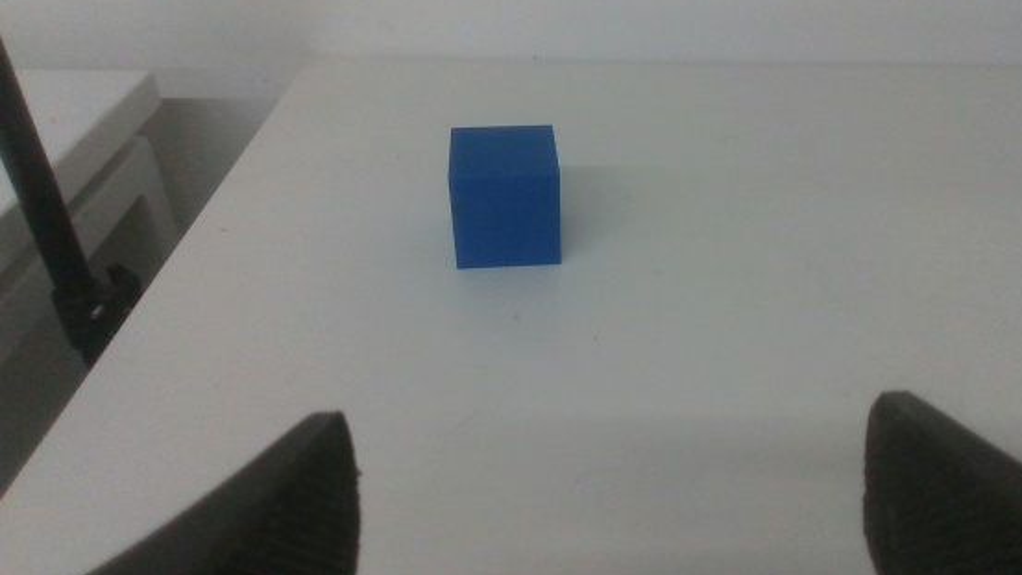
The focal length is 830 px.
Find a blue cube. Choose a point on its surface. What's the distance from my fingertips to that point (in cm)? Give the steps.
Where the fingertips would meet: pixel (626, 454), depth ≈ 11.9 cm
Blue cube: pixel (503, 195), depth ≈ 37.8 cm
Forward = object depth − fingertip depth = 37.8 − 11.9 = 25.9 cm
Right of the fingertips ≈ -4.8 cm
Down from the fingertips ≈ -5.5 cm
Distance = √(forward² + right² + down²) = √(25.9² + (-4.8)² + (-5.5)²) = 26.9 cm
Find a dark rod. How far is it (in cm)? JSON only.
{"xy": [45, 195], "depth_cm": 42.8}
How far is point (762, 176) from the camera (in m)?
0.482
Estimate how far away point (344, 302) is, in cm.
38.2
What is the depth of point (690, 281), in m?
0.396
